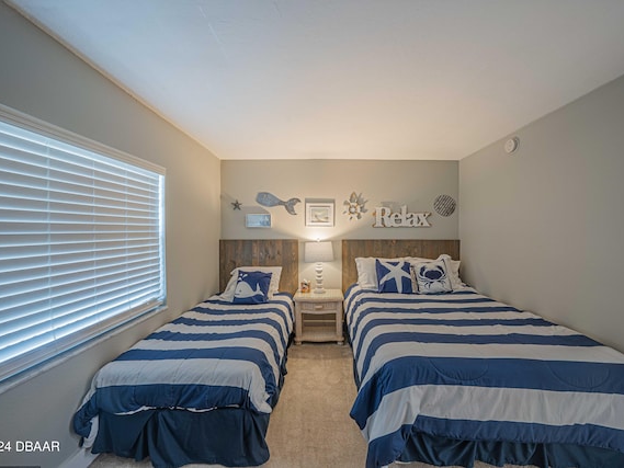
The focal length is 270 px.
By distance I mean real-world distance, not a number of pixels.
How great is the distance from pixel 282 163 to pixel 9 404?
3053 millimetres

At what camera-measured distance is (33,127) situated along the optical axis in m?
1.32

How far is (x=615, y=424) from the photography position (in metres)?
1.34

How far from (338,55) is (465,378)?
1922 mm

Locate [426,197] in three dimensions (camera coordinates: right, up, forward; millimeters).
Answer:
(1571, 495, 3569)

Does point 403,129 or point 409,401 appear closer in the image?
point 409,401

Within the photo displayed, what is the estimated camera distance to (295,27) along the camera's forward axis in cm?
128

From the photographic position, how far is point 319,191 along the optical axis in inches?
140

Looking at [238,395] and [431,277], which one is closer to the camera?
[238,395]

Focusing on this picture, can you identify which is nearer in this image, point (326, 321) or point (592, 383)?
point (592, 383)

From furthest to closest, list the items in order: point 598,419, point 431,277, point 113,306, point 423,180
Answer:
point 423,180 → point 431,277 → point 113,306 → point 598,419

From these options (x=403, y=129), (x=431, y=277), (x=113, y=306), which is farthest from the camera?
(x=431, y=277)

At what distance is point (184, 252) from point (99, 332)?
3.67 ft

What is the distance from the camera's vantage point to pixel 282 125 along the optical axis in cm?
244

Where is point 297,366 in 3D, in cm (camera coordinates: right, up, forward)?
(-14, -135, 271)

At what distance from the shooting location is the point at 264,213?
361 centimetres

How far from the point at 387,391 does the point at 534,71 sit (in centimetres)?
211

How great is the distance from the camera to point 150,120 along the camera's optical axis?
2196mm

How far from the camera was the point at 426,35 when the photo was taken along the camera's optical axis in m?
1.29

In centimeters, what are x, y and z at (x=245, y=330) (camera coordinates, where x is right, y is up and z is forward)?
(-52, -76, 212)

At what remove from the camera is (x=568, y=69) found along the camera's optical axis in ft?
5.13

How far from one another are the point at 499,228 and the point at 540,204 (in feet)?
1.84

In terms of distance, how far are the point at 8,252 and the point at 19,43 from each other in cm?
96
